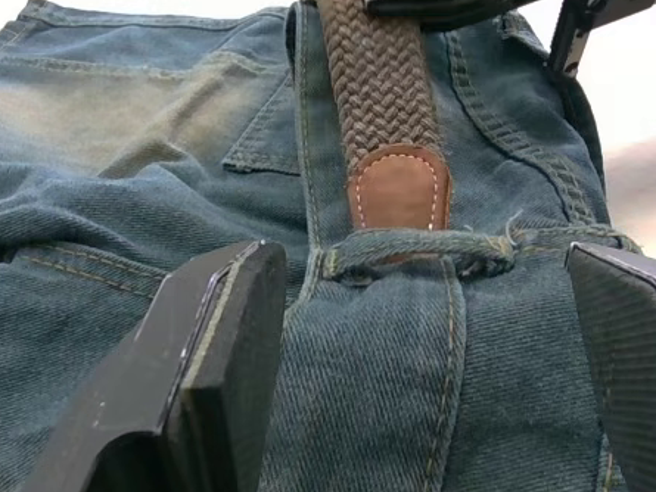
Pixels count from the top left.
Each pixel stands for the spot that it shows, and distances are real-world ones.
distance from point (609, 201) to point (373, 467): 16.2 centimeters
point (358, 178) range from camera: 20.1 centimeters
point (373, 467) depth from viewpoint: 13.4 centimeters
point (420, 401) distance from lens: 13.7 centimeters
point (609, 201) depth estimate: 23.3 centimeters
